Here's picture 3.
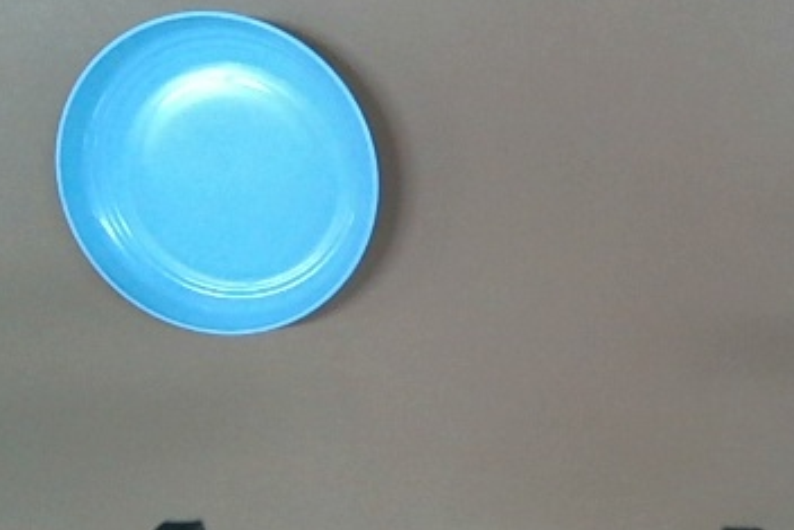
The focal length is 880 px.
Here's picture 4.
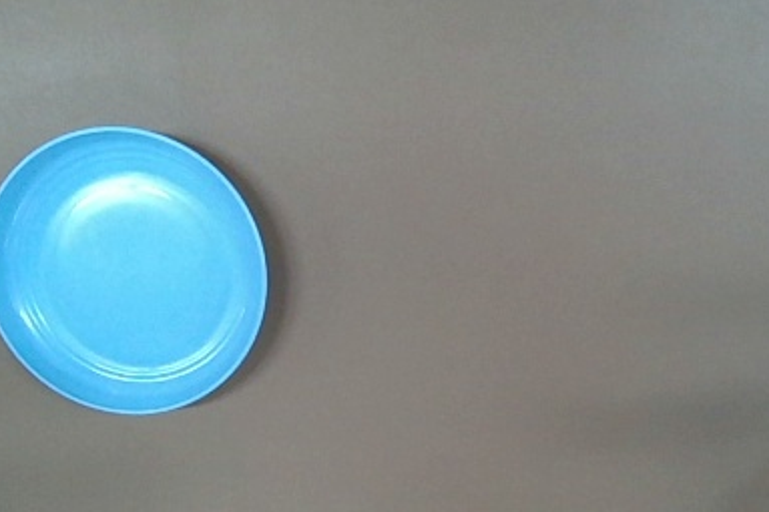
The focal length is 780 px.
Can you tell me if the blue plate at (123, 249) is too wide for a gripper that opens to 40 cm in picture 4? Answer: no
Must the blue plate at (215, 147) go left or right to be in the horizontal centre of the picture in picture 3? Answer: right
